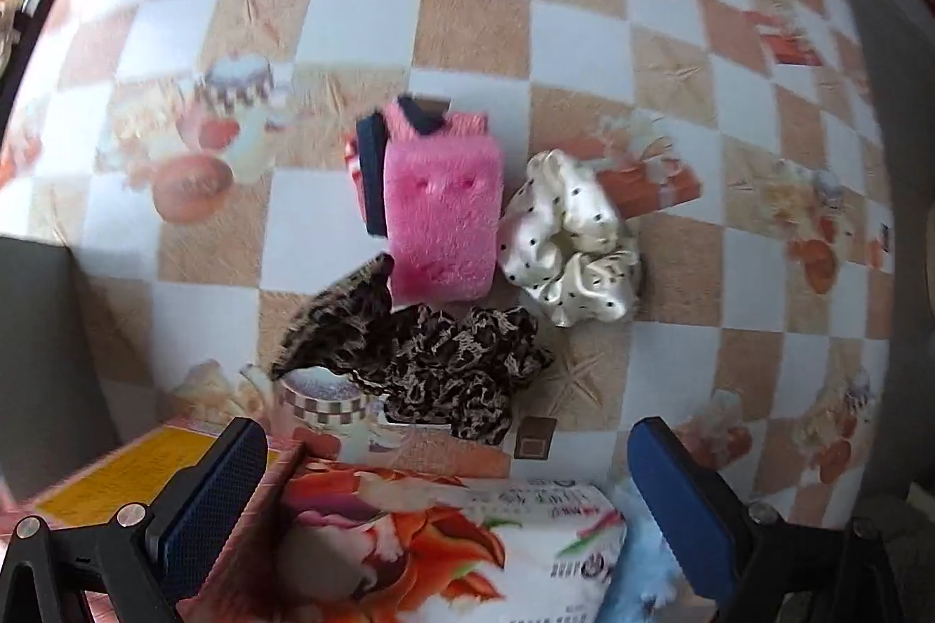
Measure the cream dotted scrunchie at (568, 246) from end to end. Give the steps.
Actual size ≈ 6.8 cm
Edge pixels: (524, 186), (611, 321)
Size in the image = √((611 - 524)² + (321 - 186)²) = 161 px
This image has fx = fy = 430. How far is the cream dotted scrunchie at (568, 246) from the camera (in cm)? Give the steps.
Depth = focal length · actual size / size in the image = 430 · 6.8 / 161 = 18.2 cm
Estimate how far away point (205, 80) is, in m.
0.199
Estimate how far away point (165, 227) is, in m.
0.199
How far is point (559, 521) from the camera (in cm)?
16.5
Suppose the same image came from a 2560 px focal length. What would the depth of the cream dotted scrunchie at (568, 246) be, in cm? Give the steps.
Depth = focal length · actual size / size in the image = 2560 · 6.8 / 161 = 108.1 cm
